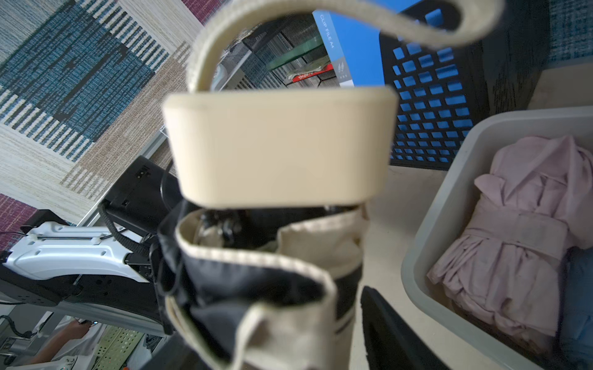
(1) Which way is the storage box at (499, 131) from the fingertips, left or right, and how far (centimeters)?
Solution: Right by 22.5 centimeters.
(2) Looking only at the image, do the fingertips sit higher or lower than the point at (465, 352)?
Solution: Higher.
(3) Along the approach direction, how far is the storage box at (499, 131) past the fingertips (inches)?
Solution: ~6.6 inches.
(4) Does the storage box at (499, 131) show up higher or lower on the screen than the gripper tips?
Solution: Higher.
